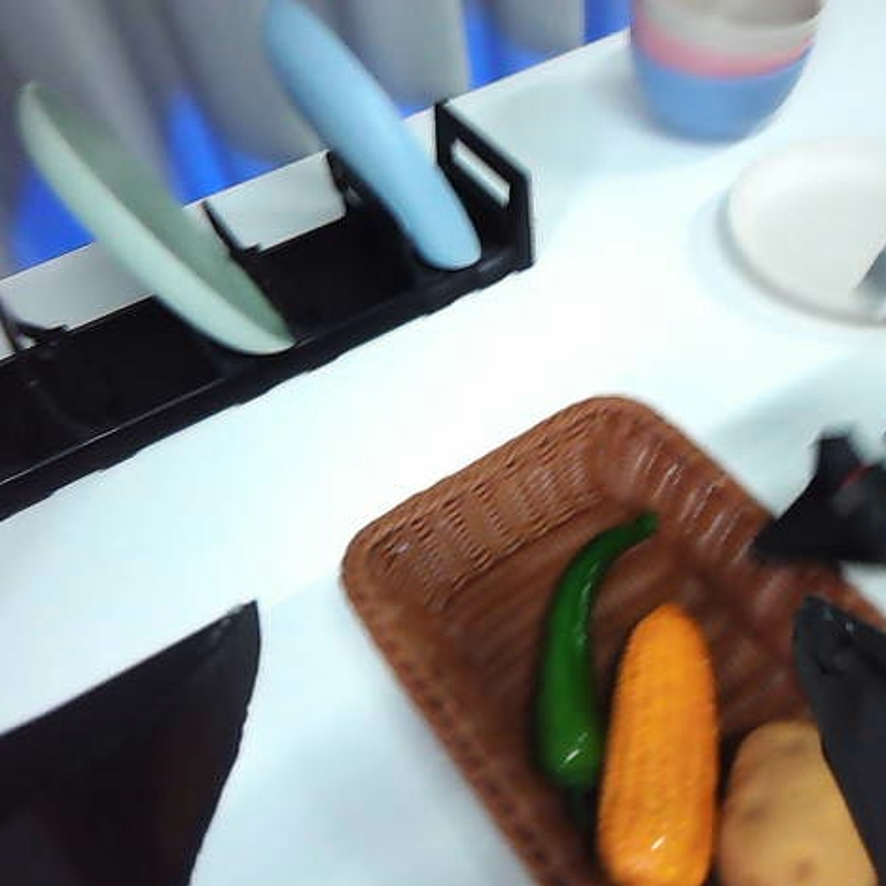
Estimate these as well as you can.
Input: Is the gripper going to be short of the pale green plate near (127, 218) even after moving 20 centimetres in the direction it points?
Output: yep
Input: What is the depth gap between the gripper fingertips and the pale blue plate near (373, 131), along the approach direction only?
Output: about 39.4 centimetres
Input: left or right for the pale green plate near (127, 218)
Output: left
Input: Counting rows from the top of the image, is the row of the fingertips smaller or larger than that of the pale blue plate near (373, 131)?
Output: larger
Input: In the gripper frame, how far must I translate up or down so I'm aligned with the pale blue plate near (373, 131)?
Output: 7.3 centimetres up
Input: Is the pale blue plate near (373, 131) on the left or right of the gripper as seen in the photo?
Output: left
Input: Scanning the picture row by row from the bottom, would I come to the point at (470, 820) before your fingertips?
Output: yep
